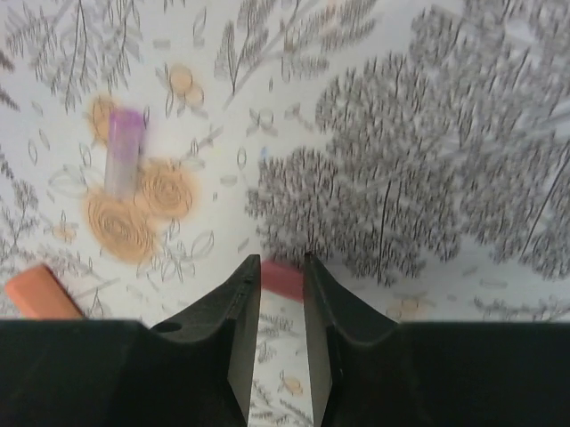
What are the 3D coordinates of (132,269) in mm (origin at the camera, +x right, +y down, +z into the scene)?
(-85, 29, 194)

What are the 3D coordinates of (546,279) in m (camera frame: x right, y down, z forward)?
(0.095, 0.023, 0.126)

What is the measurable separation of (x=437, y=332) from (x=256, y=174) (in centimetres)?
11.6

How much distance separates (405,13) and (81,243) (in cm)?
19.5

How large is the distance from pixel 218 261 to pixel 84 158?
0.082 meters

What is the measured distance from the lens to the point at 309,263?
131 mm

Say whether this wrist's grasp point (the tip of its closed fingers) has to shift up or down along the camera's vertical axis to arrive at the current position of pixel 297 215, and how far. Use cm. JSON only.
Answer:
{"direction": "up", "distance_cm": 2.0}

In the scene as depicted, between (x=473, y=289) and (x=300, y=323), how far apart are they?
80mm

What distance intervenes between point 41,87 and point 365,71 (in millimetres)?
143

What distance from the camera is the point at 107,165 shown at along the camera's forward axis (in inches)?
6.33

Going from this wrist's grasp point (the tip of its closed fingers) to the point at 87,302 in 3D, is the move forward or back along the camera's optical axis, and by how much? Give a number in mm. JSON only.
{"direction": "forward", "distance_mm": 74}

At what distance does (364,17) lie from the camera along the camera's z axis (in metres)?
0.106

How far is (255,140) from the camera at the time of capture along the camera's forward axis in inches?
5.35

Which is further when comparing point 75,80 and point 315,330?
point 75,80

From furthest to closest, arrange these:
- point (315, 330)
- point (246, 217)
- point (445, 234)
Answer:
point (246, 217)
point (445, 234)
point (315, 330)

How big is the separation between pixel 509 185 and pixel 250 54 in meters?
0.099

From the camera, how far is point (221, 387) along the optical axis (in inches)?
2.62

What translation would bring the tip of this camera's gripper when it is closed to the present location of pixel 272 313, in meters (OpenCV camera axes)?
(-0.005, 0.029, 0.027)

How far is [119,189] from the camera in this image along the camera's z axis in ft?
0.546

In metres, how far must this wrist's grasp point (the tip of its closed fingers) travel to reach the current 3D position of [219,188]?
0.042

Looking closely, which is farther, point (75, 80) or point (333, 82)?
point (75, 80)

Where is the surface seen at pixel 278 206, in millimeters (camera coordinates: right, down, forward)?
(-3, -4, 147)

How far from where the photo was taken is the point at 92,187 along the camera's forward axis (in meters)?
0.175

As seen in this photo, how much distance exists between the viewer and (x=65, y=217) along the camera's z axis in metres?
0.192

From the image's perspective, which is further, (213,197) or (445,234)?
(213,197)

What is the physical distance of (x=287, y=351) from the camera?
186mm

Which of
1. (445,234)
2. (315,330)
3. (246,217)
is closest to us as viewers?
(315,330)
